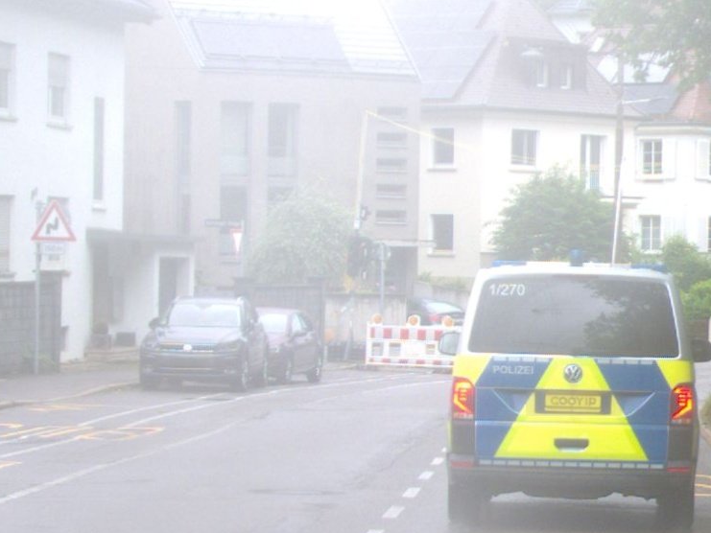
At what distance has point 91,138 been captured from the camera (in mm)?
67940

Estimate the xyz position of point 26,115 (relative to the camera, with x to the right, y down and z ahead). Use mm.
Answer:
(-6274, -2866, 63564)

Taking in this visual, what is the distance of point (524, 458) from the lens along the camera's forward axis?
23.3 meters

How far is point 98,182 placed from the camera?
68569 mm

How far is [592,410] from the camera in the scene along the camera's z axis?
76.0 ft

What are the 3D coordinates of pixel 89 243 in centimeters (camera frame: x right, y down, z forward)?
(-472, -40, 5892)

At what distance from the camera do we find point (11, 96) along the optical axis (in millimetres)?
63087

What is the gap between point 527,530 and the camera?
23524mm

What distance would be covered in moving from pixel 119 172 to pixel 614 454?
47.8 metres

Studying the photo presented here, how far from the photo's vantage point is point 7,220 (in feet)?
205

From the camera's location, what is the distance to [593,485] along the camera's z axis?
23120 millimetres

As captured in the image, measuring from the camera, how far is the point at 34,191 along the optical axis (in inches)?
2540

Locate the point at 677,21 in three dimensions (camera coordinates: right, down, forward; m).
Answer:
(6.00, -4.54, 61.15)
